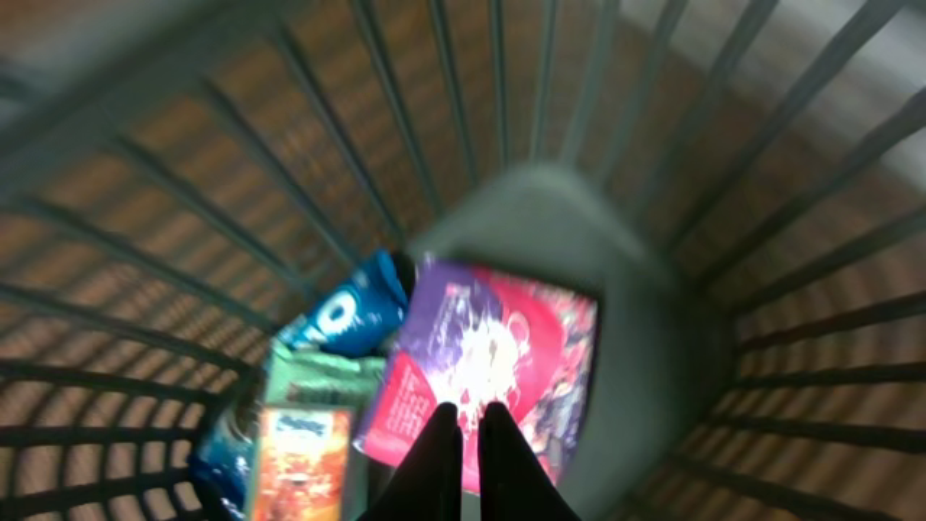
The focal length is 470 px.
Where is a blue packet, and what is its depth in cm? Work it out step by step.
Position in the image: (349, 324)
Edge pixels: (315, 350), (413, 270)
Size in the image = √((413 − 315)² + (350 − 270)²) = 127 px
Physical size ≈ 9.3 cm
Distance from the camera = focal length × physical size ÷ size in the image = 470 × 9.3 ÷ 127 = 34.4 cm
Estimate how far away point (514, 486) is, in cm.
6.2
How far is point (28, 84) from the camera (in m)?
0.142
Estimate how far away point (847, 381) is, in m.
0.220
